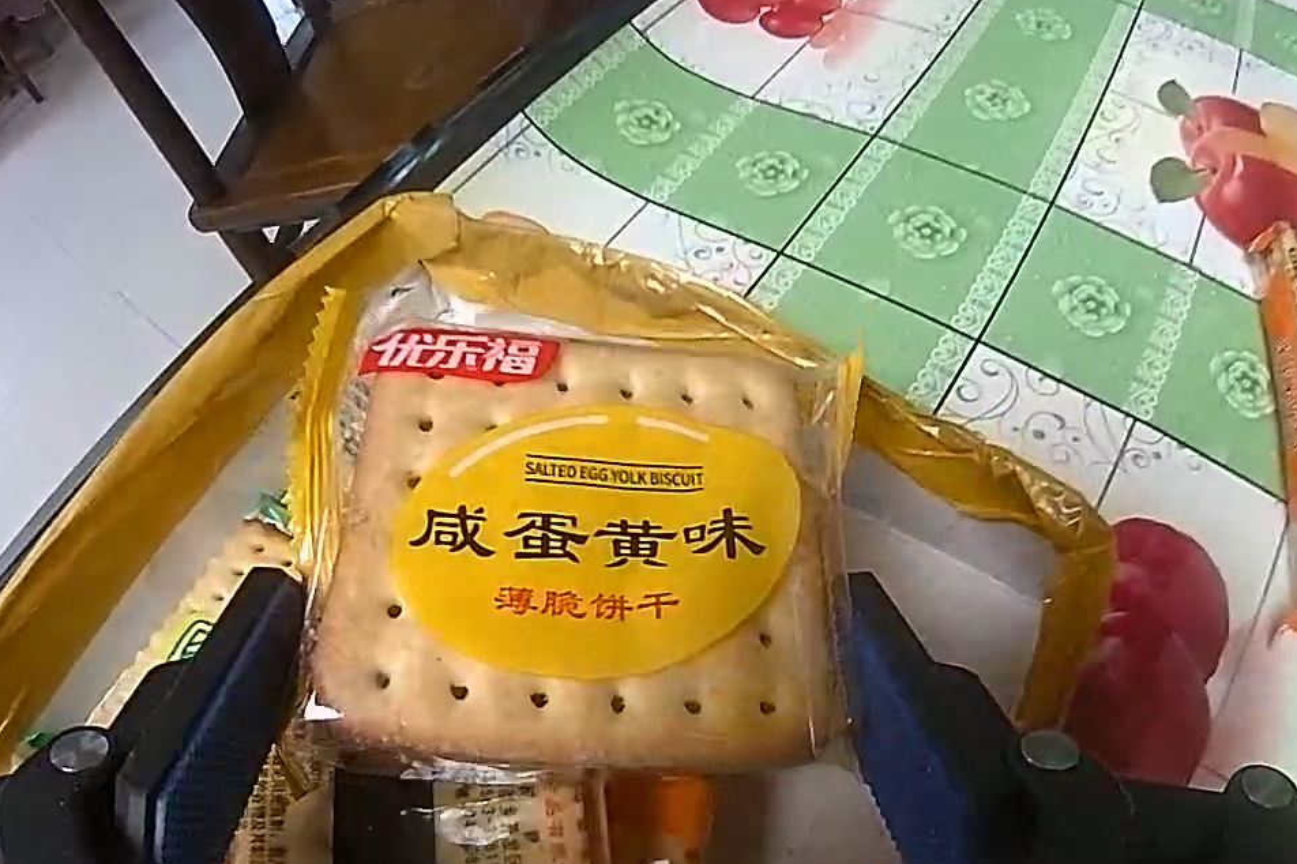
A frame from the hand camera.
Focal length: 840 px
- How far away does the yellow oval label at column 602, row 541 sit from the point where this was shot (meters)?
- Around 0.11 m
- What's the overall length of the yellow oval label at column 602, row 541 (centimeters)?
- Around 5 cm
